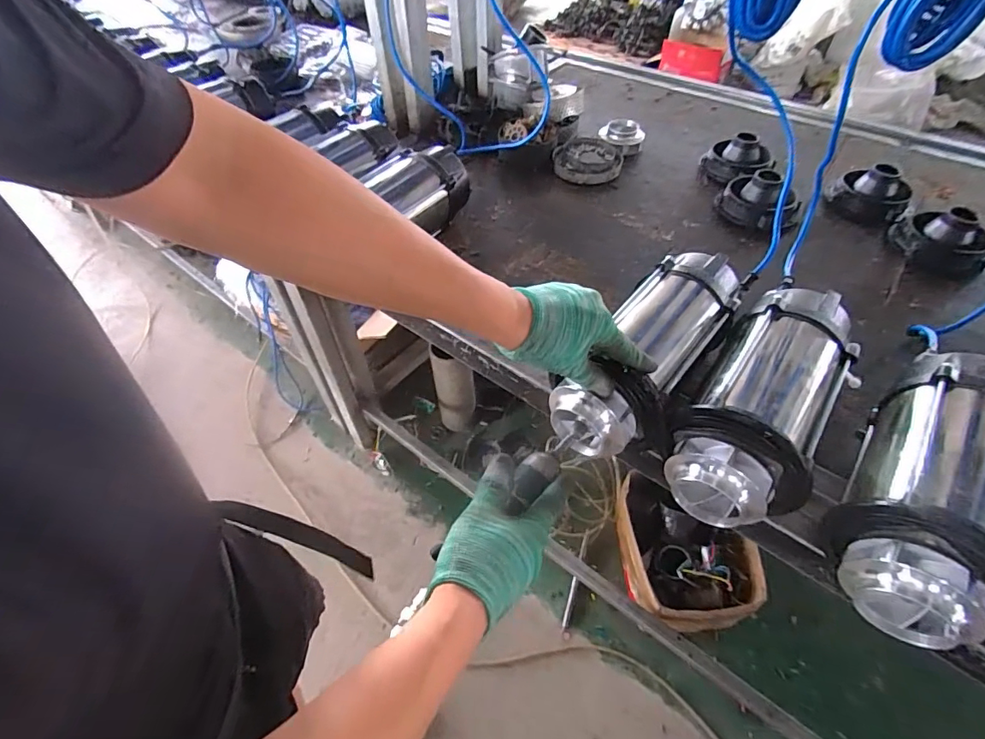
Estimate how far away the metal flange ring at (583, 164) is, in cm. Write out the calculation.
Edges: (552, 160), (623, 160)
True size ≈ 14.9 cm
Size in the image = 623 - 552 = 71 px
Focal length ≈ 480 px
Depth = focal length · true size / size in the image = 480 · 14.9 / 71 = 100.7 cm
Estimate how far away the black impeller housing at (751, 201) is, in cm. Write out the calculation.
Edges: (713, 203), (800, 203)
True size ≈ 15.6 cm
Size in the image = 800 - 713 = 87 px
Depth = focal length · true size / size in the image = 480 · 15.6 / 87 = 86.1 cm
